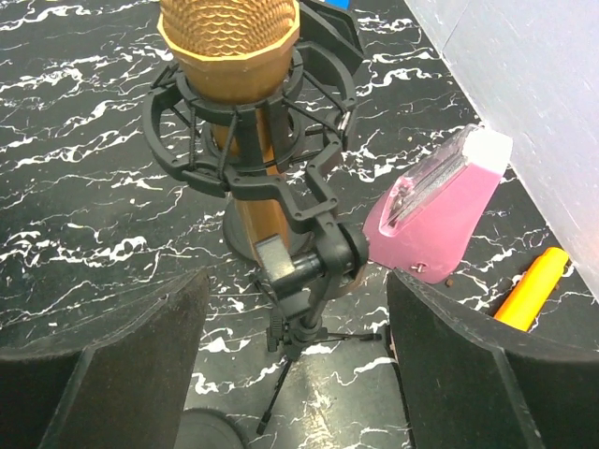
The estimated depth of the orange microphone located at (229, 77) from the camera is 124 mm.
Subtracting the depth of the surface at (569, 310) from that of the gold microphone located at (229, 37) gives -324 mm.
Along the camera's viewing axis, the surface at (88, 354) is 66 mm out.
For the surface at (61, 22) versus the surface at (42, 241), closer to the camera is the surface at (42, 241).
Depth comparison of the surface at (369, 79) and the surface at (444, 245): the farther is the surface at (369, 79).
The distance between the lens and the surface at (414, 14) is 626 mm.
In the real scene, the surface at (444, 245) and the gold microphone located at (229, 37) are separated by 311 mm, point to point.
